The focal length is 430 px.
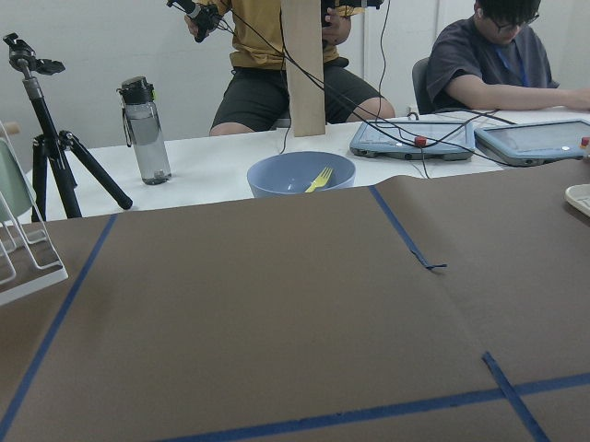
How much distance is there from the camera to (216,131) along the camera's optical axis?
53.51 inches

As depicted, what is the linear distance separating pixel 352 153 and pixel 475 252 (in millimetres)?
626

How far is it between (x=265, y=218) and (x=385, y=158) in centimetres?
53.1

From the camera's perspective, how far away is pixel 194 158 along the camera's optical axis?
3.741ft

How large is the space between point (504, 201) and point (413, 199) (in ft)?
0.414

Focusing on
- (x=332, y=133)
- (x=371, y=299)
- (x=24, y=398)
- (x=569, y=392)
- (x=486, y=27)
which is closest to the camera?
(x=569, y=392)

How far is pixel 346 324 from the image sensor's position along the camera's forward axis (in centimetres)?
41.5

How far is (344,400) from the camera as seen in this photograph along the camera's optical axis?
34.1cm

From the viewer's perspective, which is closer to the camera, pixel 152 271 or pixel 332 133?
pixel 152 271

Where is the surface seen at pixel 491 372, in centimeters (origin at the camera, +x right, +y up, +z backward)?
(16.2, -12.3, -35.4)

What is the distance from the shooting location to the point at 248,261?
0.520 meters

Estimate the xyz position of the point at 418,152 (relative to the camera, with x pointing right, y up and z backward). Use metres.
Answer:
(0.290, 0.167, -1.007)

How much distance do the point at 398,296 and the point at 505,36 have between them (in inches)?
52.40

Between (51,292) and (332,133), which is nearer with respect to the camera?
(51,292)

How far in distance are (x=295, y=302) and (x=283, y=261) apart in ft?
0.258

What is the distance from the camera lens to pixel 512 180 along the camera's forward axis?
0.664m

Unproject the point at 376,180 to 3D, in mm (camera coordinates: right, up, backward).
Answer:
(179, 96, -946)

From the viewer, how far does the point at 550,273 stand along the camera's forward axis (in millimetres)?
460

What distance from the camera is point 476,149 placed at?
106.0 centimetres

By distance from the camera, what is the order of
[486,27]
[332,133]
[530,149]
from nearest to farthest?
[530,149]
[332,133]
[486,27]

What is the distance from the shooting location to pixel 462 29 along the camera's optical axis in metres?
1.486

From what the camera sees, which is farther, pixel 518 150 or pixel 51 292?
pixel 518 150

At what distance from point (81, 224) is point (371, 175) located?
600 mm
